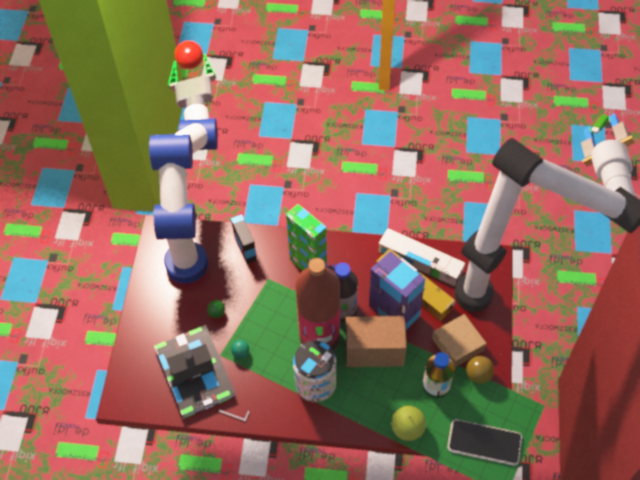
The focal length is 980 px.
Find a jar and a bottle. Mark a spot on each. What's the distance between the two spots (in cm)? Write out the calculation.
Jar: pixel (315, 371), depth ≈ 193.7 cm
Bottle: pixel (318, 304), depth ≈ 189.8 cm
Difference in the image plane ≈ 13.6 cm
Depth difference = 193.7 - 189.8 = 3.9 cm
Total distance = √(difference in the image plane² + depth difference²) = √(13.6² + 3.9²) = 14.1 cm
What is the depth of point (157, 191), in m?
3.13
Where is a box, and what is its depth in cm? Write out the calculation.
Location: (459, 340)
Opposite edges: (447, 324), (471, 357)
Span in pixels = √((471 - 447)² + (357 - 324)²) = 41 px
True span ≈ 8.7 cm
Distance = focal length × true span / span in pixels = 980 × 8.7 / 41 = 208.0 cm
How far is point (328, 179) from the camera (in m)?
3.23
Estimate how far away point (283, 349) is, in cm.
210.6
